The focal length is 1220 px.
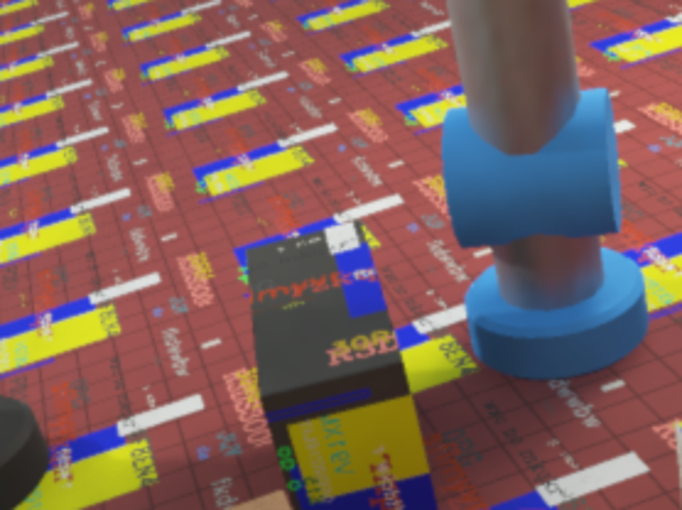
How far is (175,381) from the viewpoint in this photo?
76.9cm

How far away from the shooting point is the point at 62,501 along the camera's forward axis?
67.7 centimetres

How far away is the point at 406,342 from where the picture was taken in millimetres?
748

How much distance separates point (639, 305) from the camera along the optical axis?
0.675m

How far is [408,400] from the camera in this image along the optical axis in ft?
1.784

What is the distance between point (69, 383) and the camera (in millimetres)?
796
